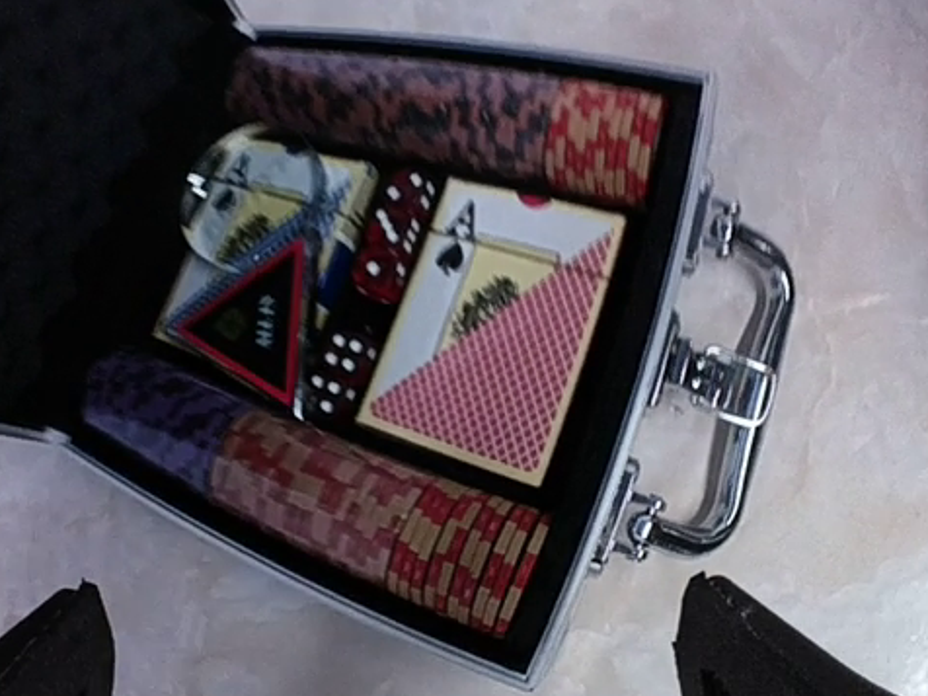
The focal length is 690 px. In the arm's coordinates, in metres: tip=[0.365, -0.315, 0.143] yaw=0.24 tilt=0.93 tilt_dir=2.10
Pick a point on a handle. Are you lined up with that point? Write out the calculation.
Handle: at (741, 375)
Going straight down, the gripper lands at: (508, 604)
Error right in the image ≈ 0.073 m
Error up in the image ≈ 0.060 m
Image right, in the arm's axes = (cos(yaw), sin(yaw)) = (cos(0.24), sin(0.24)) = (0.971, 0.238)
Image up, in the arm's axes = (-sin(yaw), cos(yaw)) = (-0.238, 0.971)
Move = error right * image right + error up * image up = 0.073 * (0.971, 0.238) + 0.060 * (-0.238, 0.971) = (0.057, 0.076) m
Goal = tip + move = (0.365, -0.315) + (0.057, 0.076) = (0.422, -0.239) m
Distance to move = sqrt(0.057^2 + 0.076^2) = 0.095 m
Lined up (within 0.02 m)? 0.095 >= 0.02, so no
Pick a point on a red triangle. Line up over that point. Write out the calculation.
Red triangle: at (260, 307)
Going straight down, the gripper lands at: (508, 604)
Error right in the image ≈ -0.081 m
Error up in the image ≈ 0.101 m
Image right, in the arm's axes = (cos(yaw), sin(yaw)) = (cos(0.24), sin(0.24)) = (0.971, 0.238)
Image up, in the arm's axes = (-sin(yaw), cos(yaw)) = (-0.238, 0.971)
Move = error right * image right + error up * image up = -0.081 * (0.971, 0.238) + 0.101 * (-0.238, 0.971) = (-0.103, 0.079) m
Goal = tip + move = (0.365, -0.315) + (-0.103, 0.079) = (0.262, -0.236) m
Distance to move = sqrt((-0.103)^2 + 0.079^2) = 0.130 m
Lined up before moving (within 0.02 m)? 0.130 >= 0.02, so no
